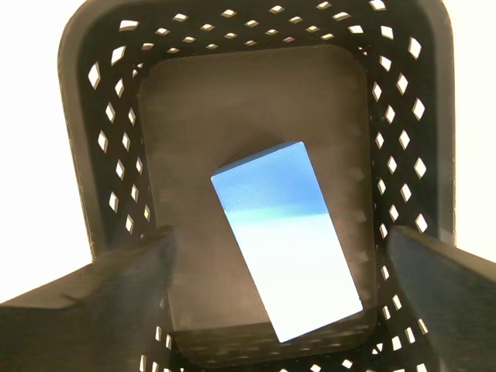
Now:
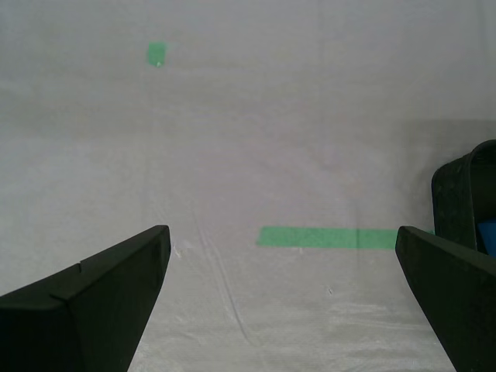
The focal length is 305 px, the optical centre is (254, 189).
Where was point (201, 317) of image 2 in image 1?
out of view
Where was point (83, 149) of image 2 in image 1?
out of view
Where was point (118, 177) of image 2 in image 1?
out of view
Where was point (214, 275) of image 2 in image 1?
out of view
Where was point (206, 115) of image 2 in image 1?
out of view
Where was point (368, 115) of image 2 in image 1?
out of view
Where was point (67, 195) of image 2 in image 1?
out of view
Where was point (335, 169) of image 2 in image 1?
out of view
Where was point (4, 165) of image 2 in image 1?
out of view
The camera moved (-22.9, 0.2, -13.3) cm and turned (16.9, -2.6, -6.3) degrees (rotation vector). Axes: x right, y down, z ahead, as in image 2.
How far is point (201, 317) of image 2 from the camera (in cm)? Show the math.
In image 1: out of view, so can't triangulate
Depth ~ 27.7 cm
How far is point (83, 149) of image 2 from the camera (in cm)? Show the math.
In image 1: out of view, so can't triangulate
Depth ~ 29.8 cm
